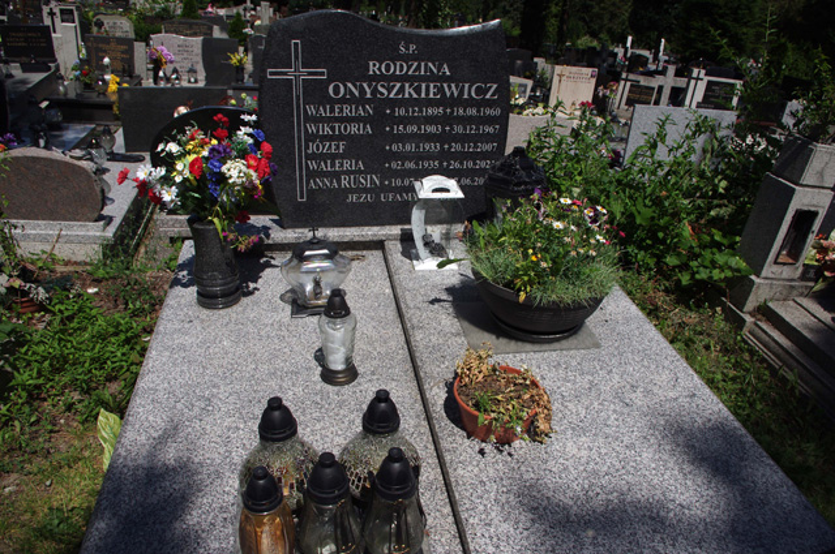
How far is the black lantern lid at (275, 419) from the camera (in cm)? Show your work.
Edge pixels: (277, 396), (277, 442)
Physical size ≈ 9.3 cm
Size in pixels = 442 - 396 = 46 px
Focal length ≈ 620 px
Depth = focal length × physical size / size in pixels = 620 × 9.3 / 46 = 125.3 cm
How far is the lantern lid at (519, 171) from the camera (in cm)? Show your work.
Edge pixels: (486, 190), (528, 155)
Physical size ≈ 20.3 cm
Size in pixels = √((528 - 486)² + (190 - 155)²) = 55 px
Depth = focal length × physical size / size in pixels = 620 × 20.3 / 55 = 228.8 cm
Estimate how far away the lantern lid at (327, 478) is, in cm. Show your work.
Edge pixels: (327, 451), (327, 505)
Physical size ≈ 10.0 cm
Size in pixels = 505 - 451 = 54 px
Depth = focal length × physical size / size in pixels = 620 × 10.0 / 54 = 114.8 cm
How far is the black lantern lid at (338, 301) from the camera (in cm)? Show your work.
Edge pixels: (337, 288), (337, 319)
Physical size ≈ 8.2 cm
Size in pixels = 319 - 288 = 31 px
Depth = focal length × physical size / size in pixels = 620 × 8.2 / 31 = 164.0 cm
